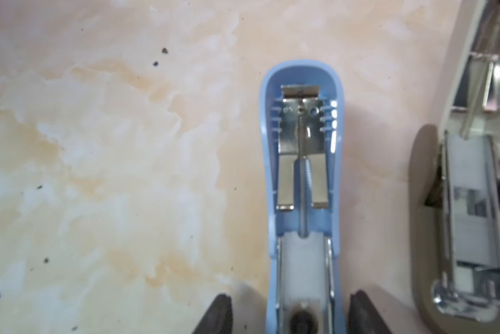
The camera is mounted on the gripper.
Query: Which side of the small beige plastic stapler at [469, 171], right or left in the camera view, faces away from the small light-blue plastic stapler at [299, 154]?
A. right
B. left
Result: A
Query: Of the small light-blue plastic stapler at [299, 154] or the small beige plastic stapler at [469, 171], which one would someone be wrong to call the one on the right in this photo?
A. the small light-blue plastic stapler
B. the small beige plastic stapler
Result: A
